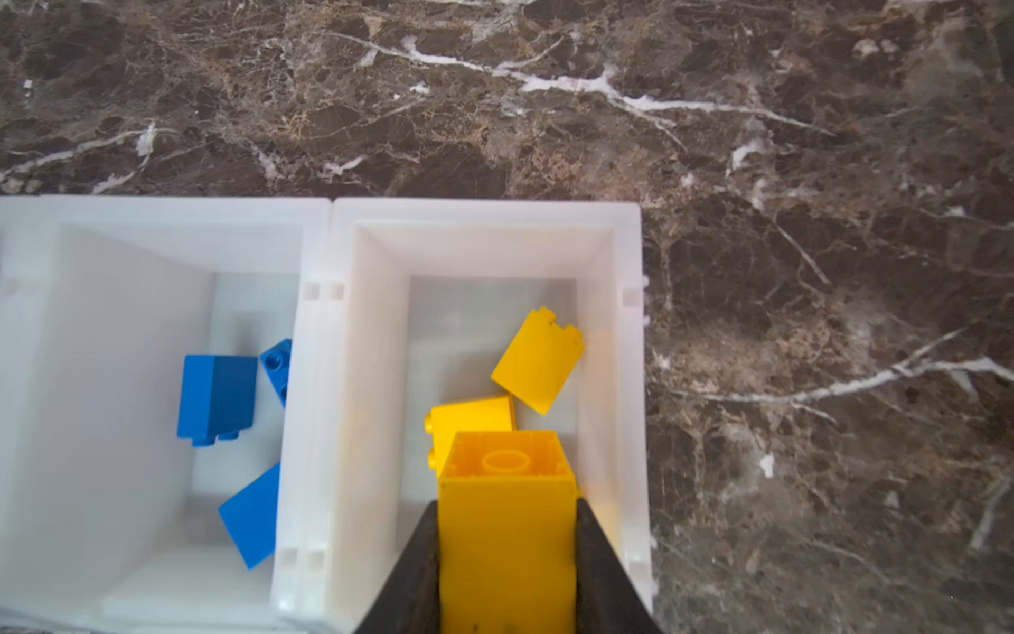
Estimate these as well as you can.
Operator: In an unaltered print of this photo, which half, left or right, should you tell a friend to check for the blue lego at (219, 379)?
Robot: left
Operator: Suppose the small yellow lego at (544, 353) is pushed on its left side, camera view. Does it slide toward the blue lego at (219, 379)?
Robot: no
